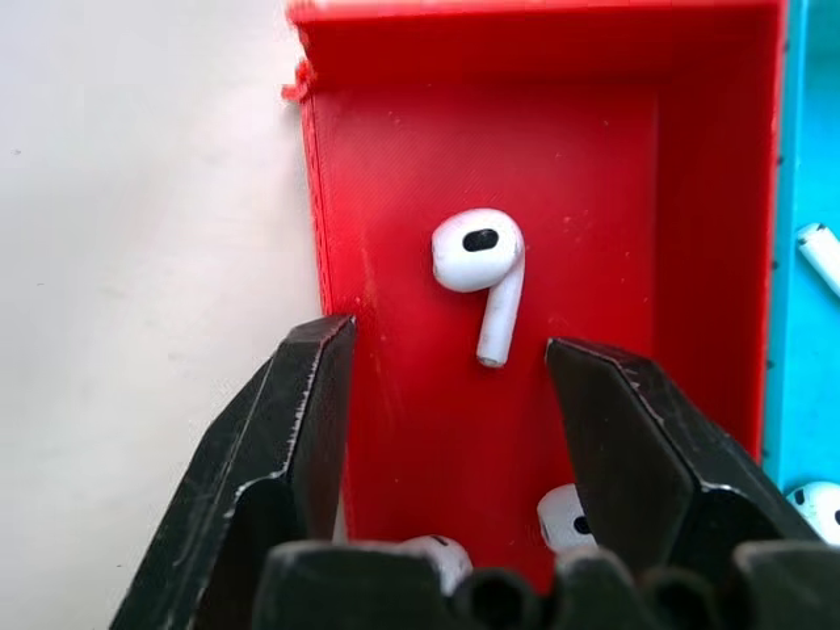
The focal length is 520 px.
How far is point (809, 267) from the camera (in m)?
0.11
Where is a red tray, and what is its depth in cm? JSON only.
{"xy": [395, 197], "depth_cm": 10.4}
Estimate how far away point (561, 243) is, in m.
0.11
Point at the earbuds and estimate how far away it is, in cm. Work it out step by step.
Position in the image: (477, 256)
Edge pixels: (448, 288), (521, 288)
Span in pixels = 521 - 448 = 73 px
Real span ~ 1.4 cm
Distance = focal length * real span / span in pixels = 520 * 1.4 / 73 = 10.0 cm
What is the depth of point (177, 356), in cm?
10.7
